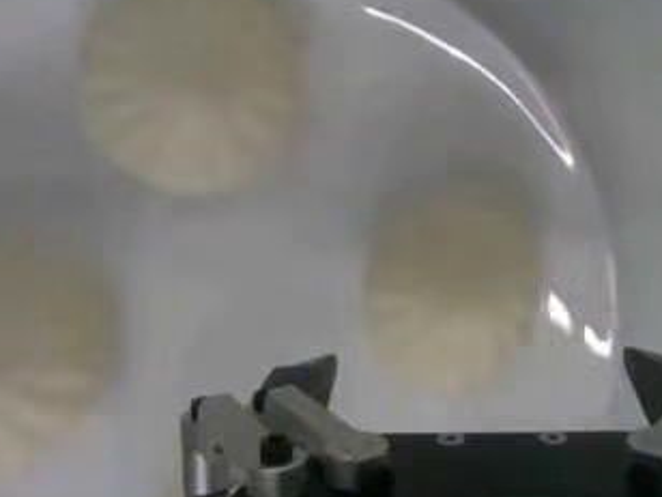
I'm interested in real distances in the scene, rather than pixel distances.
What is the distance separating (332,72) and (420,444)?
6.67 inches

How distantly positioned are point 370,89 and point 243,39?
0.053 metres

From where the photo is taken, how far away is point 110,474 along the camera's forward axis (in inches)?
12.13

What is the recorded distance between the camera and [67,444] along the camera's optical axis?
0.997 feet

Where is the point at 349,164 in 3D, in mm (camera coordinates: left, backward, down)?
(-8, -297, -35)

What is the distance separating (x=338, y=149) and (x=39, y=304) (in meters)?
0.129

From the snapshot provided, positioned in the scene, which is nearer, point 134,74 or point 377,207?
point 134,74

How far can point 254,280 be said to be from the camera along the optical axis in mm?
302

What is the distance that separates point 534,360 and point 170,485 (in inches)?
6.44

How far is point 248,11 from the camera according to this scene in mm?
275

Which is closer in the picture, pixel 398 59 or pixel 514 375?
pixel 398 59

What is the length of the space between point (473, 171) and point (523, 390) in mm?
105

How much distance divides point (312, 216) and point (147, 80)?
82 mm

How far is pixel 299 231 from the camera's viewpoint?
30.1 centimetres

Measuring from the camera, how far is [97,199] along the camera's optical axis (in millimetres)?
289

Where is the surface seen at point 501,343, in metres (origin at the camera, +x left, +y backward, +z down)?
(-0.078, -0.316, 0.043)

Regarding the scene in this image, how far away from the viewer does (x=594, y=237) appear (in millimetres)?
303

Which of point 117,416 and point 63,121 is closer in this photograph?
point 63,121

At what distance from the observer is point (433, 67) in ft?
0.937

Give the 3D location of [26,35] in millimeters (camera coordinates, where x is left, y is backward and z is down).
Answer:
(105, -265, -75)

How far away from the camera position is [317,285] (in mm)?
305
